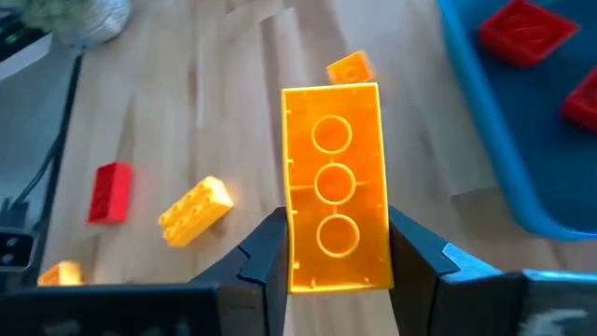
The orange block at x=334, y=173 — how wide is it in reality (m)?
0.031 meters.

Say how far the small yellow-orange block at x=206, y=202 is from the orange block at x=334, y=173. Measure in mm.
196 millimeters.

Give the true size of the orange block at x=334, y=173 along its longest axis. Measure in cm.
6.5 centimeters.

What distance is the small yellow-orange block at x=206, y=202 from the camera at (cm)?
26.4 centimeters.

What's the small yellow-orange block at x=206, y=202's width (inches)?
1.4 inches.

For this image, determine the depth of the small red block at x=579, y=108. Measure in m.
0.187 meters.

